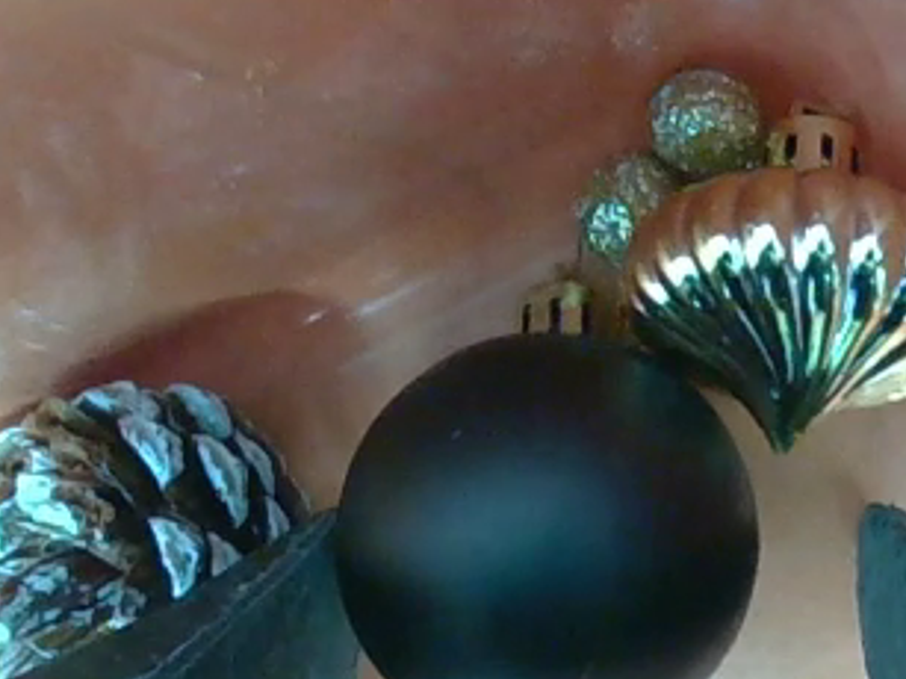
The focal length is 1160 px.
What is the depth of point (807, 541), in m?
0.162
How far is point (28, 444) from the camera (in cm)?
13.5
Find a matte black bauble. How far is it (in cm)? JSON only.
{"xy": [550, 544], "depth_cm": 11.5}
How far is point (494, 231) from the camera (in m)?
0.151
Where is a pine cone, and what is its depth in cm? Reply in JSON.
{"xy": [122, 497], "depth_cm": 13.0}
